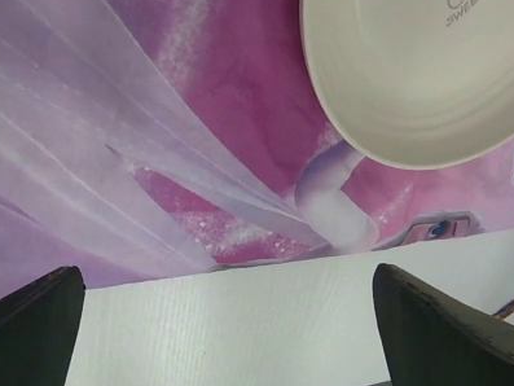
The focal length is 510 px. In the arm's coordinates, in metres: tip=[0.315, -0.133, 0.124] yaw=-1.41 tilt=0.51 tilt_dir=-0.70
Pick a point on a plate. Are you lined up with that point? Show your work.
Plate: at (464, 23)
Going straight down, the gripper lands at: (142, 147)
Error right in the image ~ 0.169 m
Error up in the image ~ 0.042 m
Image right, in the arm's axes = (cos(yaw), sin(yaw)) = (cos(-1.41), sin(-1.41)) = (0.160, -0.987)
Image up, in the arm's axes = (-sin(yaw), cos(yaw)) = (0.987, 0.160)
Move = error right * image right + error up * image up = 0.169 * (0.160, -0.987) + 0.042 * (0.987, 0.160) = (0.068, -0.160) m
New position = tip + move = (0.315, -0.133) + (0.068, -0.160) = (0.383, -0.293) m
Distance to move = sqrt(0.068**2 + (-0.160)**2) = 0.174 m
Lined up (within 0.02 m)? 0.174 >= 0.02, so no
